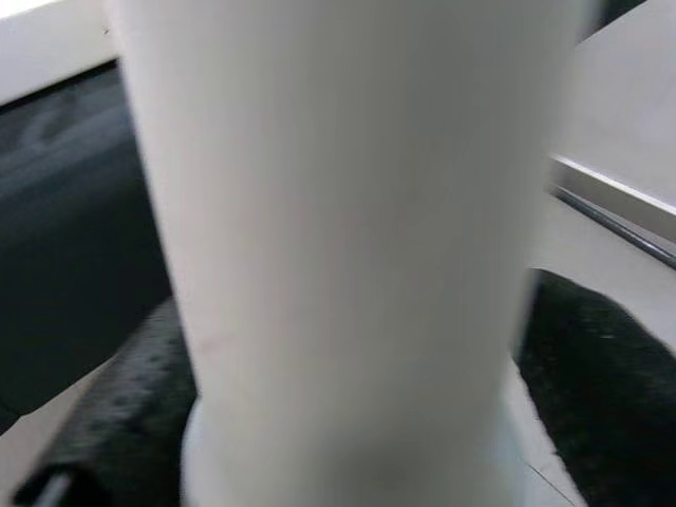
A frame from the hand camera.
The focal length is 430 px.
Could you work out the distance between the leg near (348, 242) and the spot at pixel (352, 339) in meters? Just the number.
0.014
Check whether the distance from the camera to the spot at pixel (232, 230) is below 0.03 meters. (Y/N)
N
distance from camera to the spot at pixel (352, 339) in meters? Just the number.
0.056
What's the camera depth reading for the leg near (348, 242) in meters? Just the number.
0.050
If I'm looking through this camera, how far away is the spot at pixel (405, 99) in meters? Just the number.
0.045
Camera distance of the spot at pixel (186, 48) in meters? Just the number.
0.045
